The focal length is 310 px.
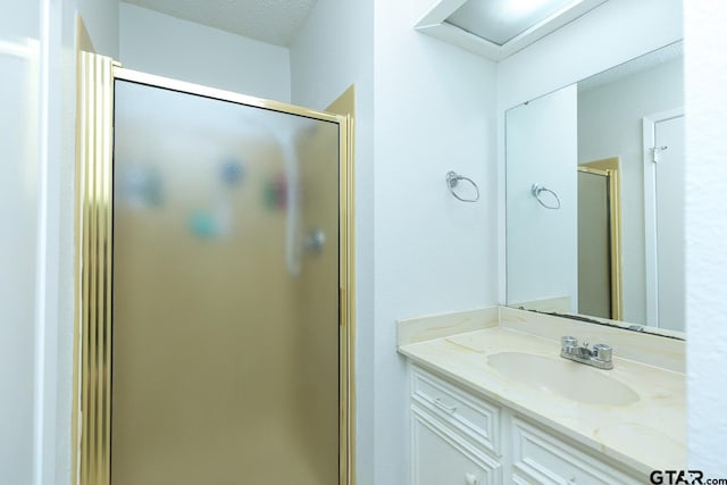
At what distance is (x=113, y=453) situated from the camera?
3.21ft

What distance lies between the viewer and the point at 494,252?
1.59 m

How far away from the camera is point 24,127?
58 centimetres

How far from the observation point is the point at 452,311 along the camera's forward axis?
1430 mm

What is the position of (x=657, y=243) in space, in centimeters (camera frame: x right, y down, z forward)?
(107, 0, 114)

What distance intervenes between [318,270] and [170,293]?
0.54 meters

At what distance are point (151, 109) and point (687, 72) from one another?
4.26 ft

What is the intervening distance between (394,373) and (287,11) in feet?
6.47

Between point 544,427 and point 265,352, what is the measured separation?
93 centimetres

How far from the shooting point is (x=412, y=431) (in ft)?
4.10

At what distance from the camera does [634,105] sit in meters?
1.18

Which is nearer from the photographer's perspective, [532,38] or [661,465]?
[661,465]

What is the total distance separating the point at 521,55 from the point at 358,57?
31.7 inches

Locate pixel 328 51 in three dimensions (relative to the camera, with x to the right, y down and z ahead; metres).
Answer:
(-0.18, -0.97, 1.58)

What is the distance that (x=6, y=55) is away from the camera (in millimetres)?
491

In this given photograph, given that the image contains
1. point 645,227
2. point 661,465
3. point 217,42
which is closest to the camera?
point 661,465

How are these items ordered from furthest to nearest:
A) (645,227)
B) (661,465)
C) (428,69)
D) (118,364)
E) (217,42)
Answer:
(217,42), (428,69), (645,227), (118,364), (661,465)

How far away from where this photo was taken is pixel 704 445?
362mm

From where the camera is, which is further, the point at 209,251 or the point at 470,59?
the point at 470,59

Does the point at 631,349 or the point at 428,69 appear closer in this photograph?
the point at 631,349

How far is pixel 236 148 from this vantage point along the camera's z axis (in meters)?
1.16

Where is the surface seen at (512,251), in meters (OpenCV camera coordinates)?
(0.75, 0.05, 1.57)

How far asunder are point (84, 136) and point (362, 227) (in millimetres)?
944
